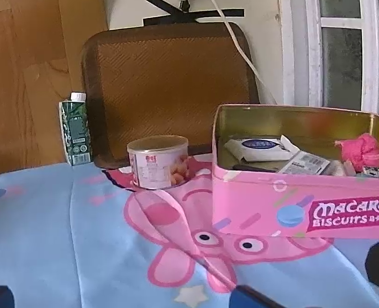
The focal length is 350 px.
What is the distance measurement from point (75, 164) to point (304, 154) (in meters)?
0.39

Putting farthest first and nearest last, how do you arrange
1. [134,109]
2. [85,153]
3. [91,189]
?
[134,109] → [85,153] → [91,189]

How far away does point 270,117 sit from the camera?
58.9cm

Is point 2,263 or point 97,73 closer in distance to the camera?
point 2,263

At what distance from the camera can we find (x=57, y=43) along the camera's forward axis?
0.58m

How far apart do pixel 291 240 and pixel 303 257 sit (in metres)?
0.03

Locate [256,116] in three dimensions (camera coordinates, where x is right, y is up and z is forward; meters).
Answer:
(0.117, 0.066, 0.591)

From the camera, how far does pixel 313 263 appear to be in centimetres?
28.8

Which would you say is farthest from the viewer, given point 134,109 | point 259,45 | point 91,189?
point 259,45

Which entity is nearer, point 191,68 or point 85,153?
point 85,153

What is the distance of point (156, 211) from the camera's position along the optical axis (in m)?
0.38

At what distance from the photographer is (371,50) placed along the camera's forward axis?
53.4cm

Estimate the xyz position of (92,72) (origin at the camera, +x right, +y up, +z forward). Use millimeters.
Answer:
(-174, 157, 611)

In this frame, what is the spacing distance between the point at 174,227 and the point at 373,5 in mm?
510

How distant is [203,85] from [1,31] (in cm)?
40.4

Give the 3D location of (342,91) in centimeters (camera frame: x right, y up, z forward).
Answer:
(33.6, 14.2, 68.9)

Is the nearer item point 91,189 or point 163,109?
point 91,189

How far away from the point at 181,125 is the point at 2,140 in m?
0.36

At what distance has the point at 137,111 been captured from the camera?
65.9 centimetres

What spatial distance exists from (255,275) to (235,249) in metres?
0.04

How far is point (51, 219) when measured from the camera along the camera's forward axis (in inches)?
14.69

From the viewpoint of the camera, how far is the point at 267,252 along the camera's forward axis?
0.30 m

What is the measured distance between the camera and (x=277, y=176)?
30.9 cm
